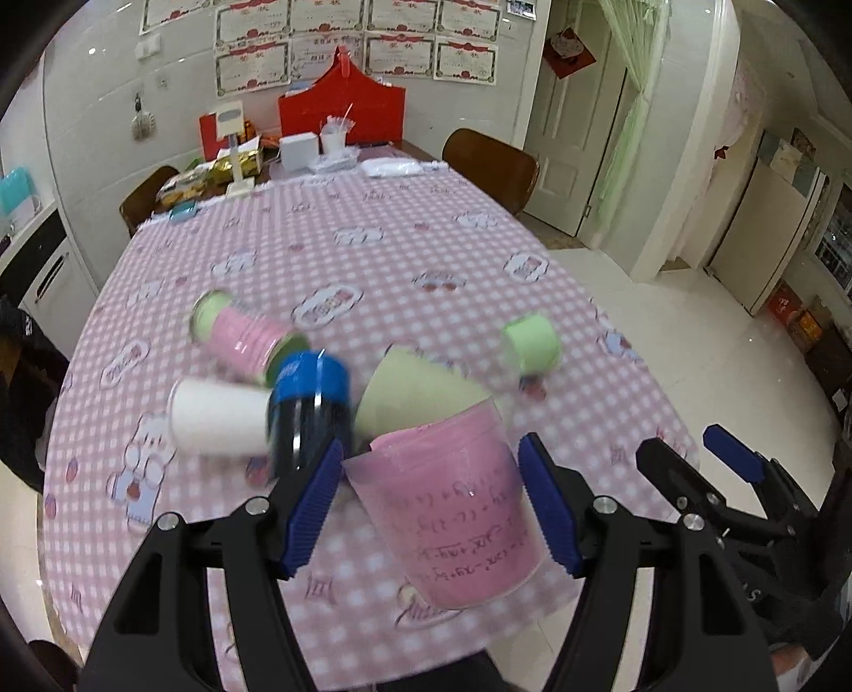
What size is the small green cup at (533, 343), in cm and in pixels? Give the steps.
Actual size: about 6.2 cm
Edges: (524, 317), (545, 375)
Size in the image = sqrt((545 - 524)^2 + (375 - 317)^2) = 62 px
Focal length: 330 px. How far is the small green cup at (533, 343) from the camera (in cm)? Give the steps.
Depth = focal length * actual size / size in the image = 330 * 6.2 / 62 = 33.0 cm
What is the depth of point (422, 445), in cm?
9.9
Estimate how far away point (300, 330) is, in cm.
35.3
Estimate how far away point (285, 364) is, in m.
0.251
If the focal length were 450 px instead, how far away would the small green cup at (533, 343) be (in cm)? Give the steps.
Depth = focal length * actual size / size in the image = 450 * 6.2 / 62 = 45.0 cm
